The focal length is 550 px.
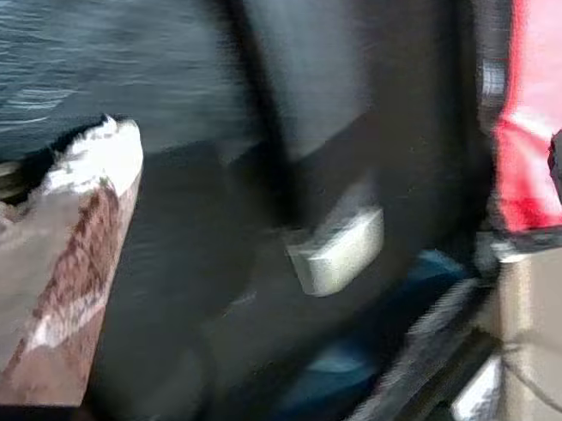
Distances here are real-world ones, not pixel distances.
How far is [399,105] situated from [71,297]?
130 millimetres

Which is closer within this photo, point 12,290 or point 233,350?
point 12,290

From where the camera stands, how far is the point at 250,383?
0.633 feet

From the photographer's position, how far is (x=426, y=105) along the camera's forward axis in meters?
0.195

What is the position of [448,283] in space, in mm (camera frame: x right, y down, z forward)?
(71, 31, 238)

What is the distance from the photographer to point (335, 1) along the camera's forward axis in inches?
5.75

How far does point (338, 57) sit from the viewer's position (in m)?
0.154

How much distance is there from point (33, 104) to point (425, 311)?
0.555 ft

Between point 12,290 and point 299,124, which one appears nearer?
point 12,290

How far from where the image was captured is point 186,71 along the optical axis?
0.135 m

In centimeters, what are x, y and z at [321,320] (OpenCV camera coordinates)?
(1.4, 3.9, 20.2)

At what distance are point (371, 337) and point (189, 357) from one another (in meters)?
0.077

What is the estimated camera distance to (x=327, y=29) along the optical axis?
0.485ft

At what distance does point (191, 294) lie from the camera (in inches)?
6.42

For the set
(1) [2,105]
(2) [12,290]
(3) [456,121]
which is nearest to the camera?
(2) [12,290]

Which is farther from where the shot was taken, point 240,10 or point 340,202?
point 340,202

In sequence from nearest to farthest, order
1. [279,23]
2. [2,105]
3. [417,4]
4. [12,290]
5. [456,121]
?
[12,290]
[2,105]
[279,23]
[417,4]
[456,121]

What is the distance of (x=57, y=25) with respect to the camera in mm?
111

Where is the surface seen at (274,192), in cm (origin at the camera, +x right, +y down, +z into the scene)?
(-0.2, -0.6, 16.9)

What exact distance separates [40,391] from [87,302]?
1.8 centimetres

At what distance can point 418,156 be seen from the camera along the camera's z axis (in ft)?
0.669

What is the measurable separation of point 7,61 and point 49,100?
11mm
